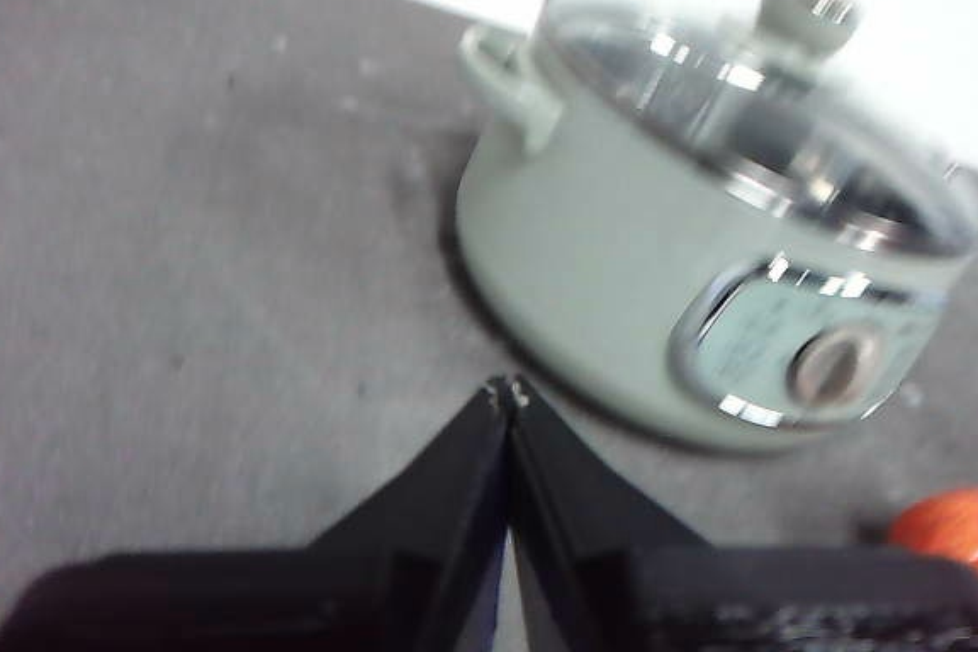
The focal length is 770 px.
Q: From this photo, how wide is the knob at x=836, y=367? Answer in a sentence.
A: Width-wise, the knob at x=836, y=367 comes in at 1.4 in.
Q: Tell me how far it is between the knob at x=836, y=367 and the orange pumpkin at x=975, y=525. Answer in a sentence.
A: Measured point to point, the knob at x=836, y=367 and the orange pumpkin at x=975, y=525 are 3.9 in apart.
